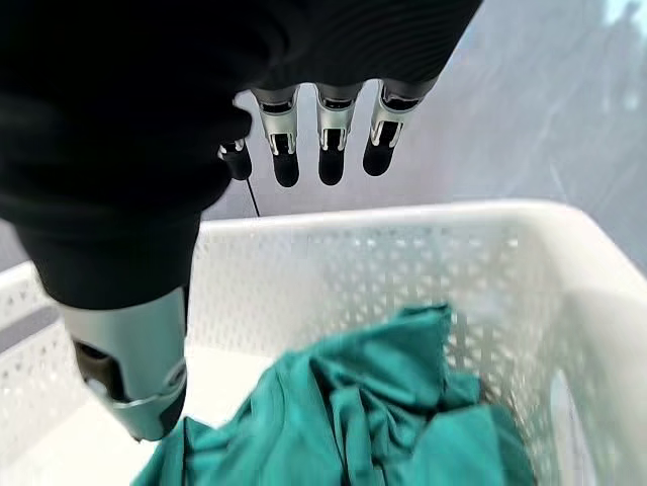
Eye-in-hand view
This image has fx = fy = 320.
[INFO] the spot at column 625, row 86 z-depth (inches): 13
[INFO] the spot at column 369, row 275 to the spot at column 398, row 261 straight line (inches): 1
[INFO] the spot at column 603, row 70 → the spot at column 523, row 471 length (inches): 16
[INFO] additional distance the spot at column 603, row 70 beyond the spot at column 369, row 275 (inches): 3
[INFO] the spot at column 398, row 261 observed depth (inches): 9
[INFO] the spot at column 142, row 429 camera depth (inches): 3
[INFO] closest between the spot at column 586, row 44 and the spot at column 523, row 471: spot at column 523, row 471
